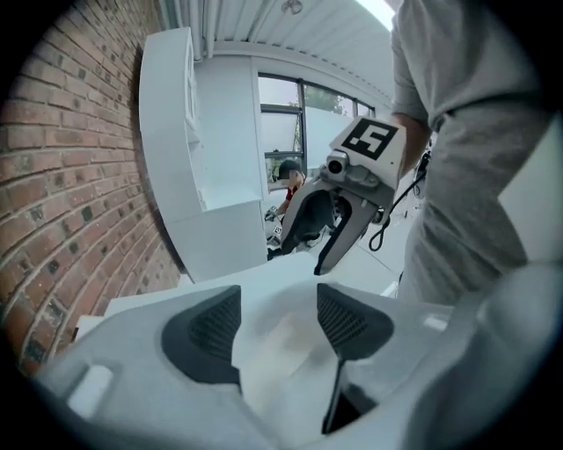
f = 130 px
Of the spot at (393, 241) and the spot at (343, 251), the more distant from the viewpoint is the spot at (393, 241).
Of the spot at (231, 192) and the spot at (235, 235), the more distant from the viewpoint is the spot at (231, 192).
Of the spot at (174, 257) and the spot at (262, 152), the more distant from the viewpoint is the spot at (262, 152).
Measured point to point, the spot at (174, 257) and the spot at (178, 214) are 34.1 cm apart.
